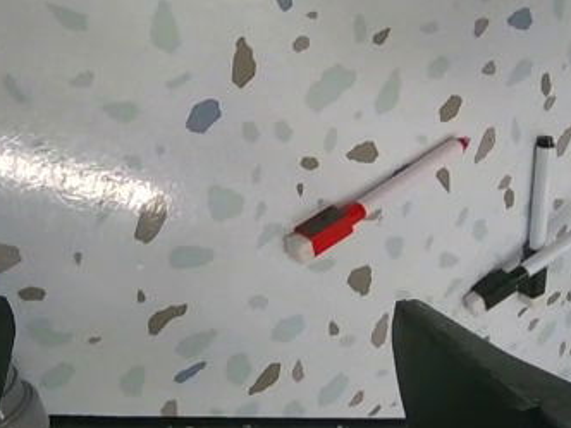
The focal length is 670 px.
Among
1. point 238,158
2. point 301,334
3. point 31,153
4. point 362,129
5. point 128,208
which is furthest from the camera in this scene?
point 301,334

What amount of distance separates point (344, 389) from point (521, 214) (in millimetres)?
150

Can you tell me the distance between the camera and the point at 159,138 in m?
0.25

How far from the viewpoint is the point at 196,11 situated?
244 mm

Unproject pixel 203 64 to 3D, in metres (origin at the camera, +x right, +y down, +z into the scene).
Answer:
(-0.032, -0.057, 0.254)

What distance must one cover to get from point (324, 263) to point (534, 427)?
9.74 inches

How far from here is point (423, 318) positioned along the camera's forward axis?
12.7 centimetres

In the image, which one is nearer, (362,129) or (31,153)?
(31,153)

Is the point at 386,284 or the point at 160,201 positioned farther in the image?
the point at 386,284

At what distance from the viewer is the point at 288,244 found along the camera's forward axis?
307 mm

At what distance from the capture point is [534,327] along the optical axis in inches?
18.36

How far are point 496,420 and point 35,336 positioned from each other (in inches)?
8.01

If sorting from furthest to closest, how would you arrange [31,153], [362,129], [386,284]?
[386,284] > [362,129] > [31,153]

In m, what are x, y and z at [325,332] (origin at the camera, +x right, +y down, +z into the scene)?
(0.020, 0.060, 0.347)

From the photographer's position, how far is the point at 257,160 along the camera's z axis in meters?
0.28

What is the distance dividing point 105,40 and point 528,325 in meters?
0.35

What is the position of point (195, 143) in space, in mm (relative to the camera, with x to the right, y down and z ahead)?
(-36, -28, 264)

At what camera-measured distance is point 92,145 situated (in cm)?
23.9

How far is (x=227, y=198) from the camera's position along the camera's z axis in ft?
0.93

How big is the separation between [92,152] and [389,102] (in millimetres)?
144

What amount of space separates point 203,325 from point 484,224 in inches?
7.16

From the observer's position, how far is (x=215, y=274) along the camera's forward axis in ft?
0.96

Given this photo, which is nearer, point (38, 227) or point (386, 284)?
point (38, 227)
